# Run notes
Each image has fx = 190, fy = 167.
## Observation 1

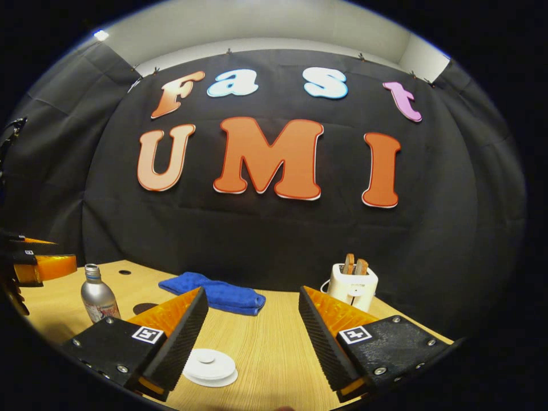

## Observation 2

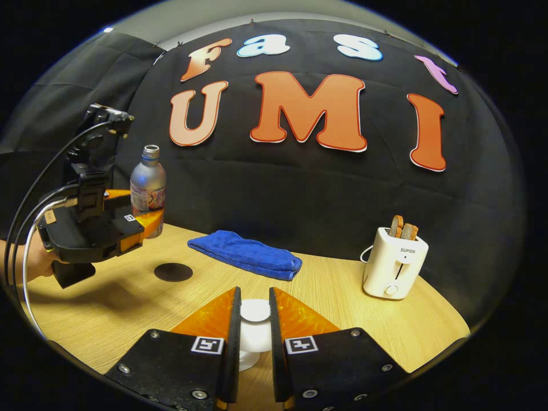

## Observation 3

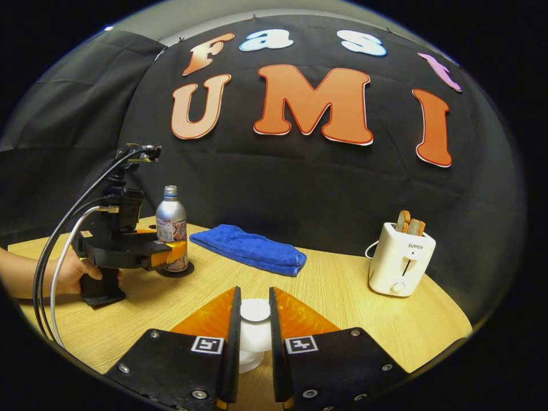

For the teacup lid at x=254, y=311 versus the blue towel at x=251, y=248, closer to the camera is the teacup lid.
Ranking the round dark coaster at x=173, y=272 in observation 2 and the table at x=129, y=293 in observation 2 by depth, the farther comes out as the round dark coaster.
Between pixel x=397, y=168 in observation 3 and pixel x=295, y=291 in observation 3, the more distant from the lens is pixel x=397, y=168 in observation 3.
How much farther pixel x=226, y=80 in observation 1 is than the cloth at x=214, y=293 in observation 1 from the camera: 13.0 cm.
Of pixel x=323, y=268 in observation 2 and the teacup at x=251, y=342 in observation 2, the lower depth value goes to the teacup at x=251, y=342 in observation 2.
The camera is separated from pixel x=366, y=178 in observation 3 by 49.5 cm.
